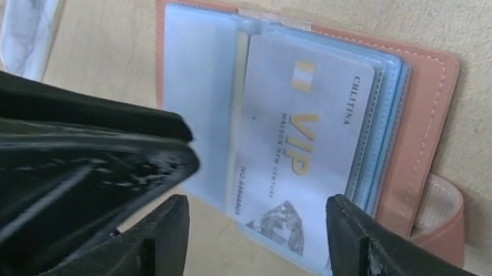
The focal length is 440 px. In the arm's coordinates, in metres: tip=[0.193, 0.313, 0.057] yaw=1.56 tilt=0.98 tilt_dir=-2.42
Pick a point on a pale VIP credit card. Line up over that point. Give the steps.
Pale VIP credit card: pixel (305, 95)
Going straight down, the gripper lands at: (317, 183)
Offset right in the image ≈ -0.004 m
Offset up in the image ≈ 0.035 m
Image right, in the arm's axes = (cos(yaw), sin(yaw)) = (cos(1.56), sin(1.56)) = (0.011, 1.000)
Image up, in the arm's axes = (-sin(yaw), cos(yaw)) = (-1.000, 0.011)
Move = offset right · image right + offset up · image up = -0.004 · (0.011, 1.000) + 0.035 · (-1.000, 0.011) = (-0.035, -0.004) m
Target = tip + move = (0.193, 0.313) + (-0.035, -0.004) = (0.158, 0.309) m
Distance to move = √((-0.035)² + (-0.004)²) = 0.035 m
Lined up before moving (within 0.02 m)? 0.035 ≥ 0.02, so no
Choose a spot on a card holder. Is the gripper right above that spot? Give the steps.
Card holder: pixel (204, 38)
Going straight down, the gripper lands at: (317, 183)
Offset right in the image ≈ -0.065 m
Offset up in the image ≈ 0.057 m
Image right, in the arm's axes = (cos(yaw), sin(yaw)) = (cos(1.56), sin(1.56)) = (0.011, 1.000)
Image up, in the arm's axes = (-sin(yaw), cos(yaw)) = (-1.000, 0.011)
Move = offset right · image right + offset up · image up = -0.065 · (0.011, 1.000) + 0.057 · (-1.000, 0.011) = (-0.058, -0.064) m
Target = tip + move = (0.193, 0.313) + (-0.058, -0.064) = (0.135, 0.249) m
Distance to move = √((-0.058)² + (-0.064)²) = 0.086 m
Lined up (within 0.02 m)? 0.086 ≥ 0.02, so no
